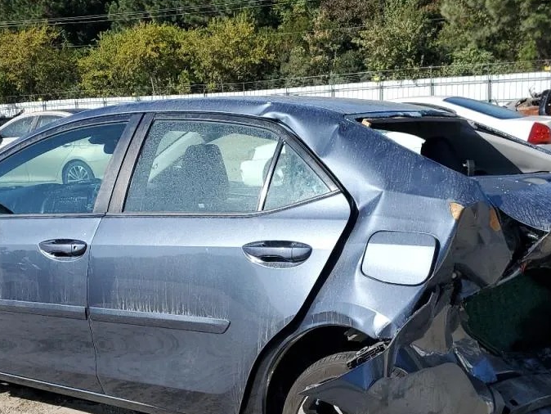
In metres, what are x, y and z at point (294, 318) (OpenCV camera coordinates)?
(0.07, 0.43, 3.19)

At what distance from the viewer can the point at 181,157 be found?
3.83 metres

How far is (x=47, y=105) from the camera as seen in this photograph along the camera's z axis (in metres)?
52.7

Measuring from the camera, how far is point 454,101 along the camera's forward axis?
12.1 m

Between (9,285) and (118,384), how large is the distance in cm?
81

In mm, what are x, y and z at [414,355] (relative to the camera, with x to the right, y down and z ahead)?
(478, 512, 2860)

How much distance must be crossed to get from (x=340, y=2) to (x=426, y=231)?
6378cm

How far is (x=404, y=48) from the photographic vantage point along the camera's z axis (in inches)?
2130

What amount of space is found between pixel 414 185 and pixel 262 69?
185ft

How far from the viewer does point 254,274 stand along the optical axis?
3.30 m

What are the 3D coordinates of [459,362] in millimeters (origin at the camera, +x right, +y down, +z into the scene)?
(656, 554, 2952)

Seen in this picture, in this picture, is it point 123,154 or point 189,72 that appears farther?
point 189,72

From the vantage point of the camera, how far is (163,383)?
11.9 feet

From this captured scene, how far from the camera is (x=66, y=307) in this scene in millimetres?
3876

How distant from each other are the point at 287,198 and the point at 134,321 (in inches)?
35.3

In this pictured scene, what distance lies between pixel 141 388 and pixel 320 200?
1.23 metres

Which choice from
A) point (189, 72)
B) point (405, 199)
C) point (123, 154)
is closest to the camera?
point (405, 199)

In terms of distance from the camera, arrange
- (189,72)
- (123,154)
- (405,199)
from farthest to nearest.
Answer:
(189,72) → (123,154) → (405,199)

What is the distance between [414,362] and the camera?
112 inches

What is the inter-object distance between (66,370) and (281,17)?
68.7 meters

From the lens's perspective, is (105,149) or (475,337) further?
(105,149)

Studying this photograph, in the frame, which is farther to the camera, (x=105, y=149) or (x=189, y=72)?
(x=189, y=72)

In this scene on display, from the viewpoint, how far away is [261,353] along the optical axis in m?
3.28
